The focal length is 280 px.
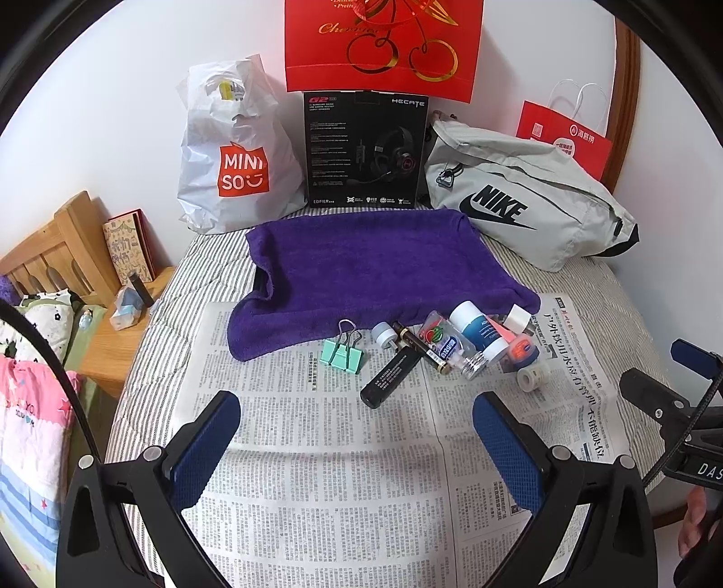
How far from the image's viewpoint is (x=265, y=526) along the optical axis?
0.17m

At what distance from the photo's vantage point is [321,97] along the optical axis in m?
0.35

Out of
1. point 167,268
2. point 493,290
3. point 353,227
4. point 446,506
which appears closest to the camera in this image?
point 446,506

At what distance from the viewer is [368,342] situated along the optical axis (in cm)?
31.3

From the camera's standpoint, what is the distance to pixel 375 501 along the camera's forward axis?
0.19m

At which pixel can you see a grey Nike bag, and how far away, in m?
(524,204), 0.372 m

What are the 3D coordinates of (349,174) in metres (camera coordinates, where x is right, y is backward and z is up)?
(-0.016, -0.464, 0.255)

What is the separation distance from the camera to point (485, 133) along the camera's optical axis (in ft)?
1.20

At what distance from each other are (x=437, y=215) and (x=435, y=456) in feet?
1.25

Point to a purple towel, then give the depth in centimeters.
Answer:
[375, 267], 39.0 centimeters

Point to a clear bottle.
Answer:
(448, 346)

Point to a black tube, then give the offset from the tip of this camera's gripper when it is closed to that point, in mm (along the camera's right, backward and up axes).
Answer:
(392, 373), offset (35, -144, -26)

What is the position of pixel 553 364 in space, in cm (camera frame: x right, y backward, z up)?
(25.1, -28.7, -6.5)

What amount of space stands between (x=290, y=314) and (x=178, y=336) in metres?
0.17

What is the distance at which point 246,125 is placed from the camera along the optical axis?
0.964 feet

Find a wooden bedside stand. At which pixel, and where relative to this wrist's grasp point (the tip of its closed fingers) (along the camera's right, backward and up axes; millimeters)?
[122, 335], offset (-588, -377, -19)

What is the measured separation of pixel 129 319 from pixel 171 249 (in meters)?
0.24

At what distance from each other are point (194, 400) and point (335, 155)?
1.439ft

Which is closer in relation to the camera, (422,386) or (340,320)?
(422,386)

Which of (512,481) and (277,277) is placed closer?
(512,481)

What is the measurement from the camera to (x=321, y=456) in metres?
0.22

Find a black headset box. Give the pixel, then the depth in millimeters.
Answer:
(366, 149), 428 millimeters

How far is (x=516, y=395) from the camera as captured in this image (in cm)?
26.2
